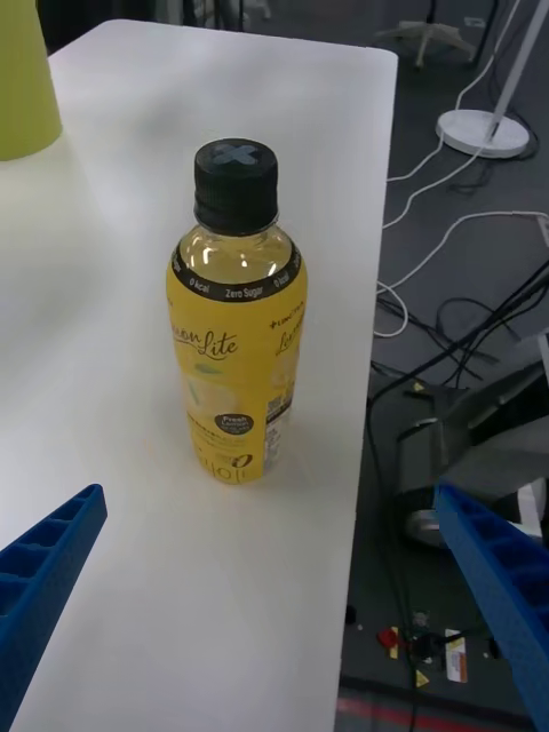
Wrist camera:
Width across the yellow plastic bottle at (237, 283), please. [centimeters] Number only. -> 5.9
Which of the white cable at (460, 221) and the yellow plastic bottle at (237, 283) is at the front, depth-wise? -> yellow plastic bottle
